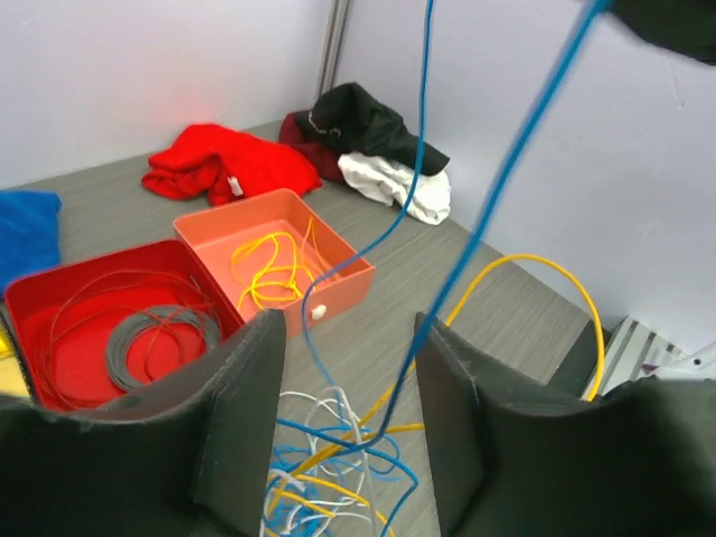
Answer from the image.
From the look of it, the surface at (128, 175) is sixty-eight centimetres from the camera.
Measured from the camera, the surface at (238, 263) is sixty centimetres away.
Comparing the surface at (118, 57) with the surface at (59, 360), the nearer to the camera is the surface at (59, 360).
The surface at (323, 489) is at a depth of forty-two centimetres.
The estimated depth of the surface at (16, 354) from the camera is thirty-nine centimetres.
